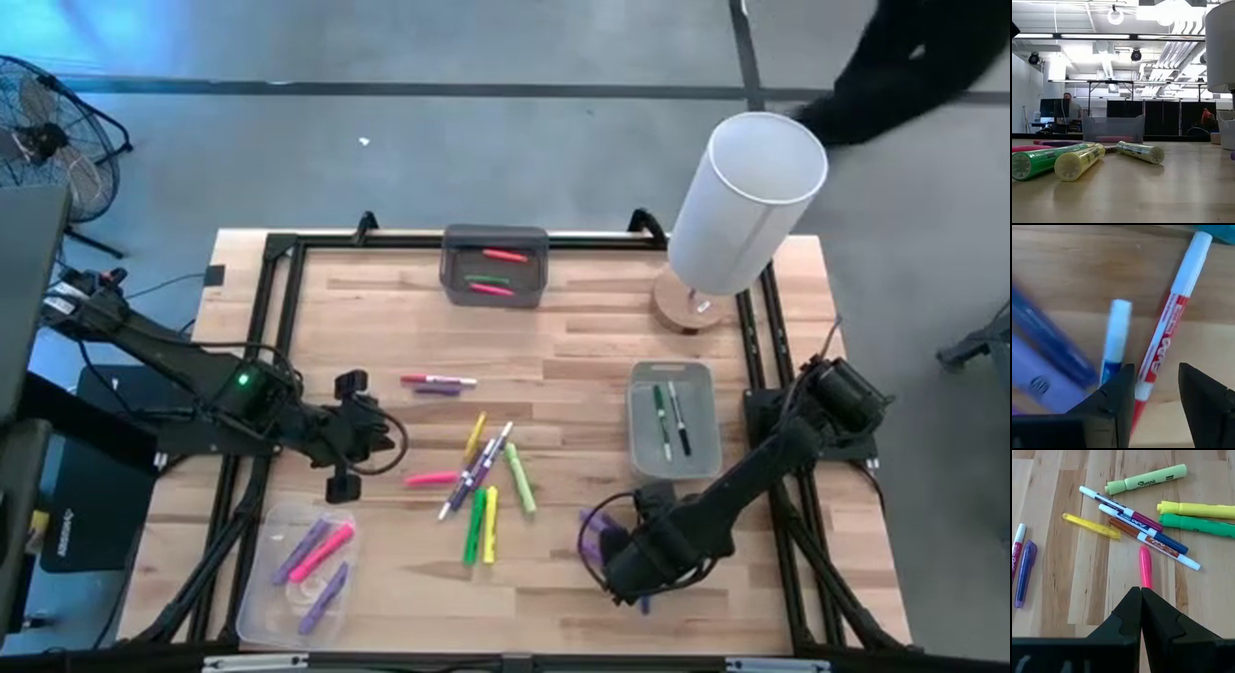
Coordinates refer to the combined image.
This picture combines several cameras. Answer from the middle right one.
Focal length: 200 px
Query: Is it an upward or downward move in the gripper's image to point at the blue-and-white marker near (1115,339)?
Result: Up
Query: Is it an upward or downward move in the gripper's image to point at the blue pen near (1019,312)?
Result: Up
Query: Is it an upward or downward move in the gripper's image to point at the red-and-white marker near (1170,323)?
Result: Up
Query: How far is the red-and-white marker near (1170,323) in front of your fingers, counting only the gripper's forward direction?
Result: ~0.7 cm
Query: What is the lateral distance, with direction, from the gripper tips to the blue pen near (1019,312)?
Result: 6.6 cm left
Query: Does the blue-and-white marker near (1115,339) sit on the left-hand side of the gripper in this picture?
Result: Yes
